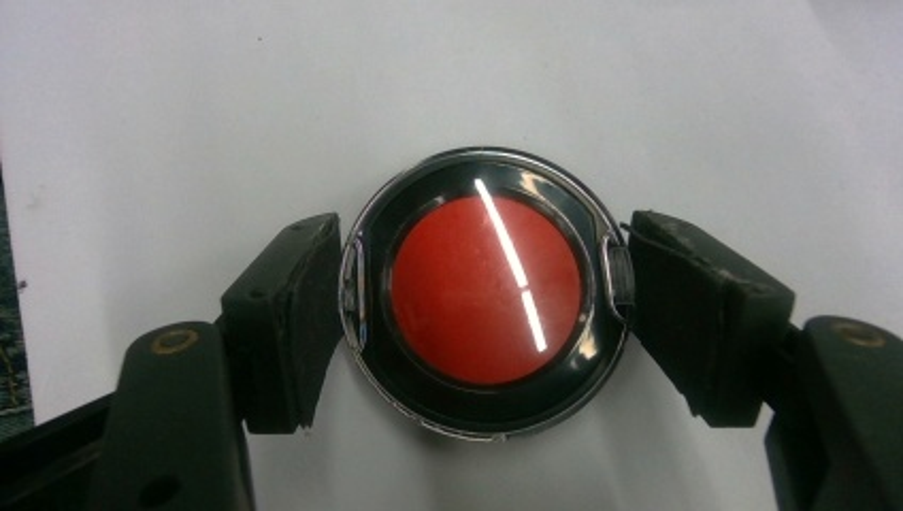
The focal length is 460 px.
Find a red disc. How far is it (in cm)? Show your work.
Pixel: (484, 269)
Edges: (418, 222), (552, 356)
Apparent size = sqrt((552 - 418)**2 + (356 - 222)**2) = 190 px
Physical size ~ 3.4 cm
Distance from the camera = focal length * physical size / apparent size = 460 * 3.4 / 190 = 8.2 cm
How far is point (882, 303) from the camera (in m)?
0.103
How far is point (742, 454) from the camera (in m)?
0.096
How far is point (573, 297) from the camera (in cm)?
8.3
